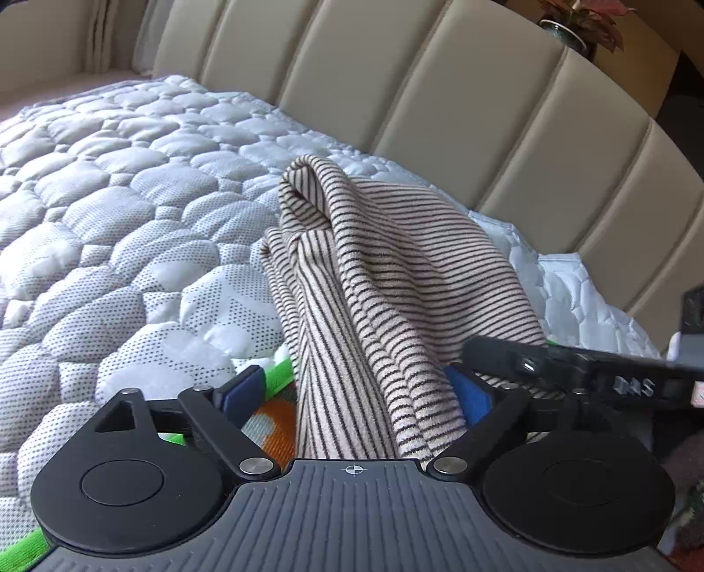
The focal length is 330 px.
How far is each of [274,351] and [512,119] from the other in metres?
0.444

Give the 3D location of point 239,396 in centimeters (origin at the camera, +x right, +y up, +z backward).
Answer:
(-4.2, -3.9, -11.2)

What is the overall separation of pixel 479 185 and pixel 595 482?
18.77 inches

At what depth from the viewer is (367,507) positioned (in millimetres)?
50

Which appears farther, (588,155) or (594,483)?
(588,155)

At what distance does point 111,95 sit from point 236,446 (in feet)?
1.846

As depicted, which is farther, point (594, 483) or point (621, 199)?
point (621, 199)

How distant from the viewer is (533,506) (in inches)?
1.76

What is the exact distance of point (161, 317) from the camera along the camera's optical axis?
0.165m

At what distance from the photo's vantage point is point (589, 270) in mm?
455

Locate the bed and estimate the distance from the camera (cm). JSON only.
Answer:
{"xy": [110, 229], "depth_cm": 18.5}

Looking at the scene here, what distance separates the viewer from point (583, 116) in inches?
13.63

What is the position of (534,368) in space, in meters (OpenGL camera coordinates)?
(0.086, -0.037, -0.137)

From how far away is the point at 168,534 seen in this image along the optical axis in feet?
0.124

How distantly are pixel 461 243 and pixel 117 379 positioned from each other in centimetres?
19.7

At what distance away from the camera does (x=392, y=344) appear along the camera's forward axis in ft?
0.403

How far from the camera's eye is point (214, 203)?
248 millimetres

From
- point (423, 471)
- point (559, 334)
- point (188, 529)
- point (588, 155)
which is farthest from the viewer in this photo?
point (588, 155)
